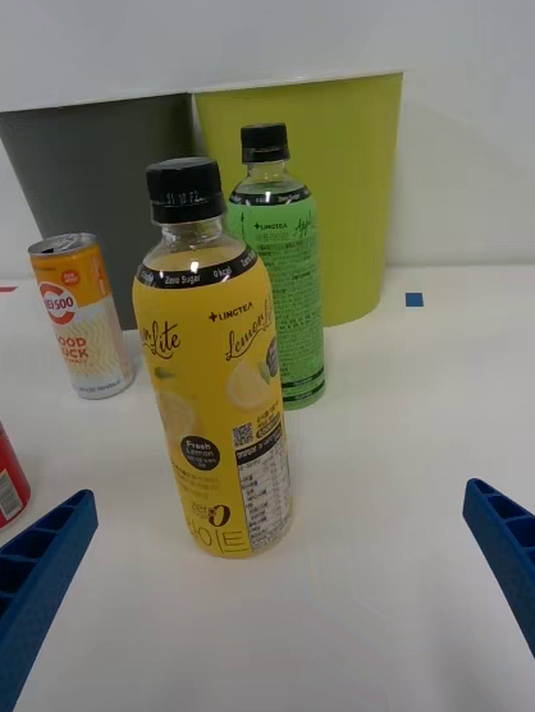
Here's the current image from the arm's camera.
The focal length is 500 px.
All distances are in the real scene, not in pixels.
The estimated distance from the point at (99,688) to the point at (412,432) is 245 mm.
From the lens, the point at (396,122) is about 461 mm away.
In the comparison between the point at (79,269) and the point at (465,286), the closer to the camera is the point at (79,269).
